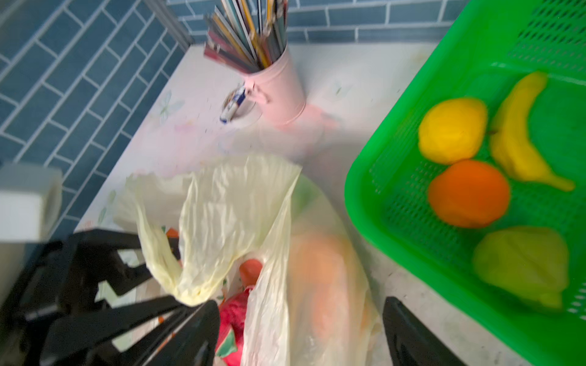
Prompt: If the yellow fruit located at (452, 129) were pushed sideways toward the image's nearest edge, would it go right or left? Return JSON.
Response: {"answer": "right"}

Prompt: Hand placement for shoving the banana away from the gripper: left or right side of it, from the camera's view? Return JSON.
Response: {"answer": "left"}

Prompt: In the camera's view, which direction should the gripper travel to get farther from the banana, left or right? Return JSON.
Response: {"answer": "left"}

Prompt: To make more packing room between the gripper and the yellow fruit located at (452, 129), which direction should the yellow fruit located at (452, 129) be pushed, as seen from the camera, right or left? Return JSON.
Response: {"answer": "right"}

